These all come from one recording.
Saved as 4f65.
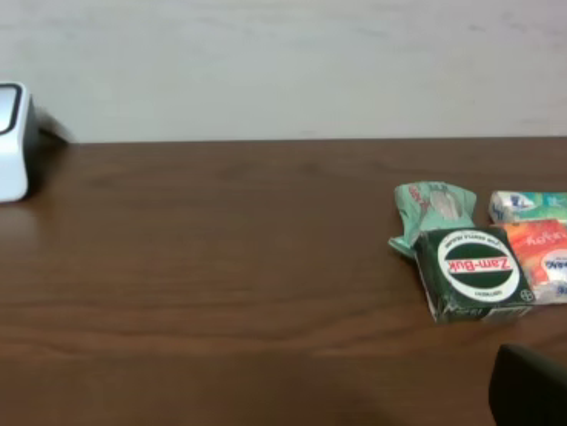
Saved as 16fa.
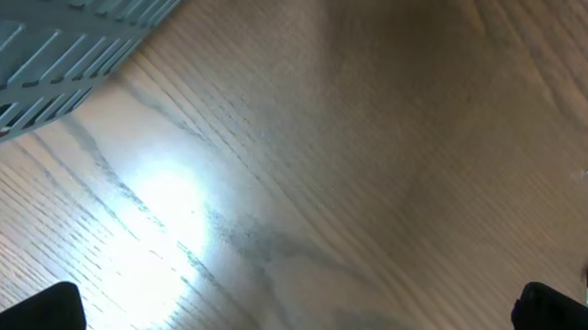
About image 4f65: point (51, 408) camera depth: 27.2 cm.
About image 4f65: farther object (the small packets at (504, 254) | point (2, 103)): Point (2, 103).
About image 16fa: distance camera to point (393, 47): 29.8 cm.
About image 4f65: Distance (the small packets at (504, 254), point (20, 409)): 33.2 cm.
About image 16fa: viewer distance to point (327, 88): 30.1 cm.
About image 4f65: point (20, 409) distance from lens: 26.9 cm.
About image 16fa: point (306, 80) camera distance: 29.9 cm.
